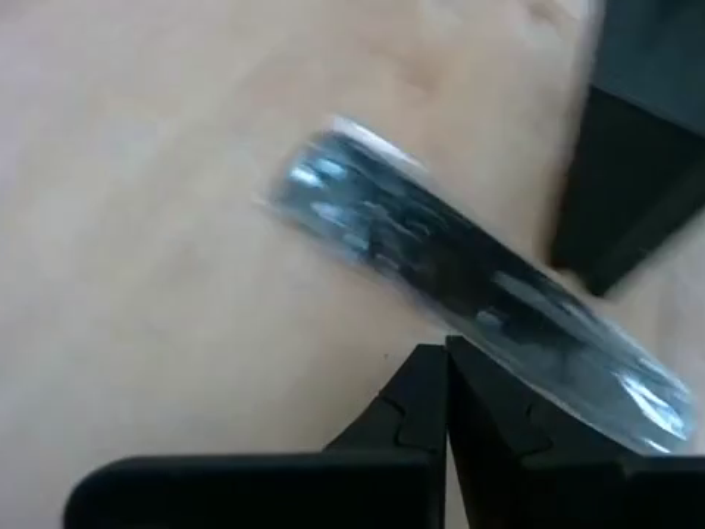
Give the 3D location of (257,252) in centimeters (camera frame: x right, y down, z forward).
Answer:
(-2.0, -0.3, 10.5)

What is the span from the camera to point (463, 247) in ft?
0.388

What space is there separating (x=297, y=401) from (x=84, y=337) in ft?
0.134

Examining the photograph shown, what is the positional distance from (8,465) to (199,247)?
48mm

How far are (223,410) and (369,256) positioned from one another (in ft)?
0.147

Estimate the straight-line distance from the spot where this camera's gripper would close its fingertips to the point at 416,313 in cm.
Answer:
1.1

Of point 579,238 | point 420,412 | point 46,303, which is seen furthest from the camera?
point 579,238

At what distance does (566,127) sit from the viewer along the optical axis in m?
0.147

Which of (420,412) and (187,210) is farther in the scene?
(187,210)

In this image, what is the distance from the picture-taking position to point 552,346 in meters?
0.114

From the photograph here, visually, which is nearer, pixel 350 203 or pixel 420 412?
pixel 420 412

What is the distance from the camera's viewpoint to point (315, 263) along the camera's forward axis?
0.351ft

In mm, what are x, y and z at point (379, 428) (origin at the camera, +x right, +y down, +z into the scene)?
(4, 22, 64)

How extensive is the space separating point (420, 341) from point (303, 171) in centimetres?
5.0

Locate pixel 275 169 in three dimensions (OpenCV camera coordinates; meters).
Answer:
(-0.018, -0.023, 0.116)

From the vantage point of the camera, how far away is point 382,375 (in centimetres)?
10.2

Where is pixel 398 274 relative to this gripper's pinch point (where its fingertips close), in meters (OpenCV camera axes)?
(-0.009, -0.018, 0.003)

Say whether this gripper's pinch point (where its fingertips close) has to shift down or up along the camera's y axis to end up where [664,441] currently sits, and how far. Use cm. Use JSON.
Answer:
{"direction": "down", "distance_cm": 2.4}

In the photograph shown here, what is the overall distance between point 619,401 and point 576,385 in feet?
0.042

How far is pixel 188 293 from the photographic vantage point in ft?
0.323

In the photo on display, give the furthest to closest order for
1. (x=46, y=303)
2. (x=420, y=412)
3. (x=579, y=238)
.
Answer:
(x=579, y=238) > (x=46, y=303) > (x=420, y=412)

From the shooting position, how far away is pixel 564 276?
0.403 ft

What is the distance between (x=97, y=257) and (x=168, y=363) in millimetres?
25

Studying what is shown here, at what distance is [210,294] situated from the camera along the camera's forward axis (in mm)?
99

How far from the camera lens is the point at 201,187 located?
110 mm

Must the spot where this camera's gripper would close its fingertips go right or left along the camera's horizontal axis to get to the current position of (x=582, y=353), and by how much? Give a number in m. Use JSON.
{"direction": "right", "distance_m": 0.038}
